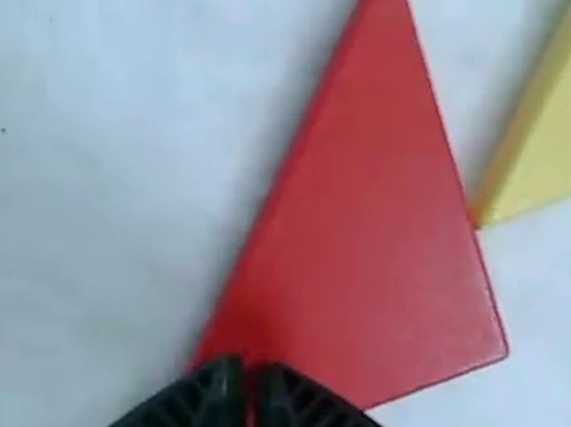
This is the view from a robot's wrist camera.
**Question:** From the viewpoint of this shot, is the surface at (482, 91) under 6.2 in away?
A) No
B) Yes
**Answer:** B)

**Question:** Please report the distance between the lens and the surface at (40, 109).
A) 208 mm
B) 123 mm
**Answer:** B)

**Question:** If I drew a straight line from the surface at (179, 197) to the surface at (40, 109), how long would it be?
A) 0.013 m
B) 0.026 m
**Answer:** B)

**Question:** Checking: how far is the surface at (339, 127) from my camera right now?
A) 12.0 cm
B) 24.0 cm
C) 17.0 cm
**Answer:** A)

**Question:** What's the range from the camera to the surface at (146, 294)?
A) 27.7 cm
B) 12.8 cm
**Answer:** B)

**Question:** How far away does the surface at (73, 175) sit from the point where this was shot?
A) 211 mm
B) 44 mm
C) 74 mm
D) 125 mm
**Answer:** D)

